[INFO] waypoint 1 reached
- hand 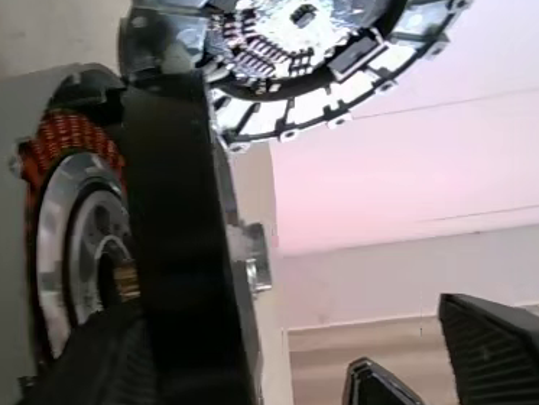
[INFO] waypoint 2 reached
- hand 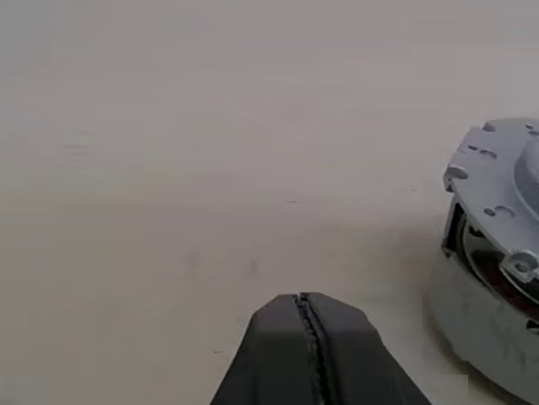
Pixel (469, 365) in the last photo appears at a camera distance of 17.1 cm.
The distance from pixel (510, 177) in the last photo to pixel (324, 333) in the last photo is 11.5 cm.
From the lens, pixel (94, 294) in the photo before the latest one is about 11.5 cm away.
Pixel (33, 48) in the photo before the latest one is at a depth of 16.3 cm.
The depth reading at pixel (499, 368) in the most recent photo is 15.6 cm.
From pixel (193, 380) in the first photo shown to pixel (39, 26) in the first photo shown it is 12.5 cm.
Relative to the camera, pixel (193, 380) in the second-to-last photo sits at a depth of 8.7 cm.
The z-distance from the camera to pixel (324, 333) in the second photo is 7.6 cm.
